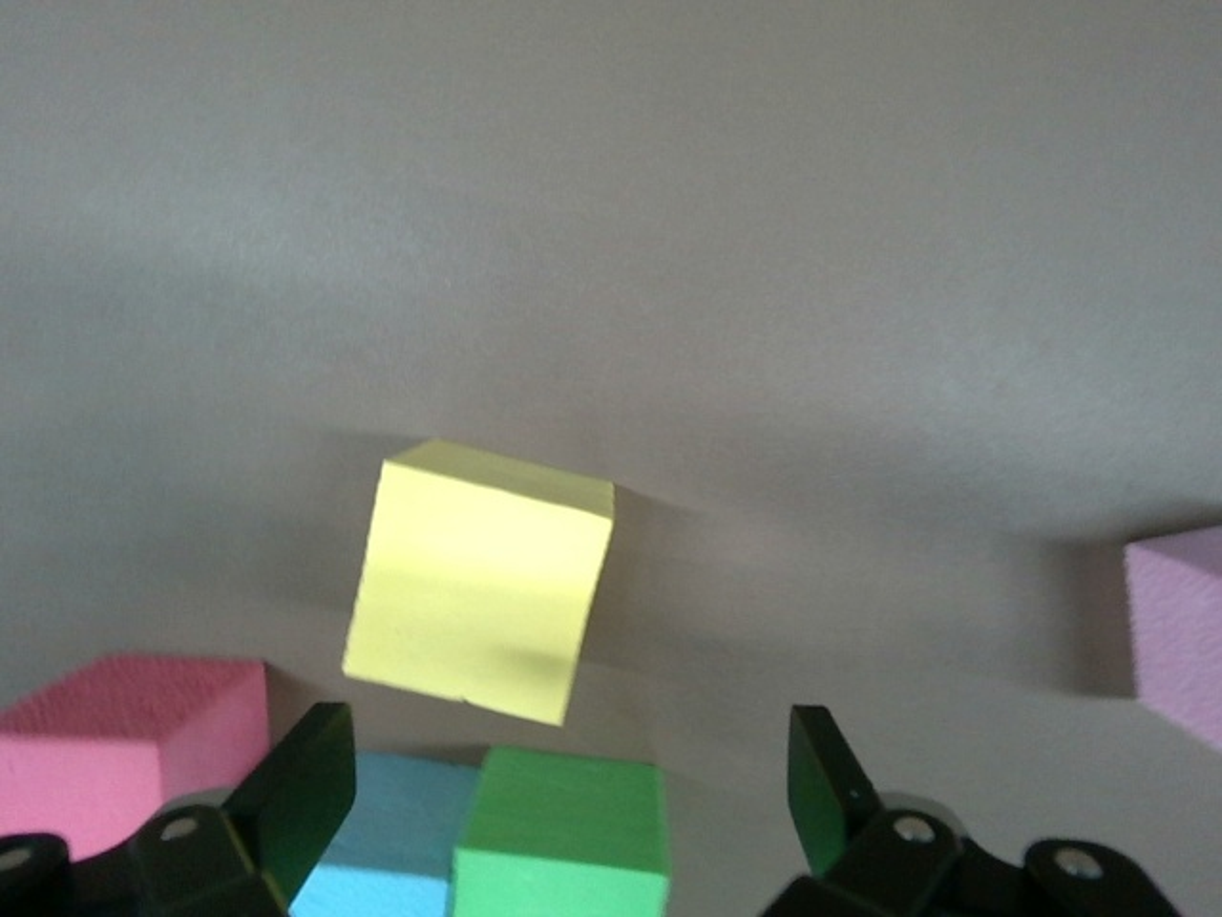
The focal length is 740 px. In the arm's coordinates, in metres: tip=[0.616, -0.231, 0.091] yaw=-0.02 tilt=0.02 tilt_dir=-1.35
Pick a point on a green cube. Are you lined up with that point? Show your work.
Green cube: at (566, 831)
Spot straight below the gripper: (578, 679)
Offset right in the image ≈ -0.006 m
Offset up in the image ≈ -0.056 m
Image right, in the arm's axes = (cos(yaw), sin(yaw)) = (cos(-0.02), sin(-0.02)) = (1.000, -0.020)
Image up, in the arm's axes = (-sin(yaw), cos(yaw)) = (0.020, 1.000)
Move = offset right × image right + offset up × image up = -0.006 × (1.000, -0.020) + (-0.056) × (0.020, 1.000) = (-0.007, -0.056) m
New position = tip + move = (0.616, -0.231) + (-0.007, -0.056) = (0.609, -0.287) m
Distance to move = √((-0.007)² + (-0.056)²) = 0.056 m
Lined up (within 0.02 m)? 0.056 ≥ 0.02, so no
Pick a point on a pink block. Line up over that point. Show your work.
Pink block: at (1177, 568)
Spot straight below the gripper: (578, 679)
Offset right in the image ≈ 0.191 m
Offset up in the image ≈ 0.018 m
Image right, in the arm's axes = (cos(yaw), sin(yaw)) = (cos(-0.02), sin(-0.02)) = (1.000, -0.020)
Image up, in the arm's axes = (-sin(yaw), cos(yaw)) = (0.020, 1.000)
Move = offset right × image right + offset up × image up = 0.191 × (1.000, -0.020) + 0.018 × (0.020, 1.000) = (0.191, 0.014) m
New position = tip + move = (0.616, -0.231) + (0.191, 0.014) = (0.807, -0.217) m
Distance to move = √(0.191² + 0.014²) = 0.192 m
Lined up before the move (within 0.02 m)? 0.192 ≥ 0.02, so no
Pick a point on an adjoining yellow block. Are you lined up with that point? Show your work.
Adjoining yellow block: at (485, 553)
Spot straight below the gripper: (578, 679)
Offset right in the image ≈ -0.024 m
Offset up in the image ≈ 0.037 m
Image right, in the arm's axes = (cos(yaw), sin(yaw)) = (cos(-0.02), sin(-0.02)) = (1.000, -0.020)
Image up, in the arm's axes = (-sin(yaw), cos(yaw)) = (0.020, 1.000)
Move = offset right × image right + offset up × image up = -0.024 × (1.000, -0.020) + 0.037 × (0.020, 1.000) = (-0.023, 0.037) m
New position = tip + move = (0.616, -0.231) + (-0.023, 0.037) = (0.593, -0.194) m
Distance to move = √((-0.023)² + 0.037²) = 0.044 m
Lined up (within 0.02 m)? 0.044 ≥ 0.02, so no
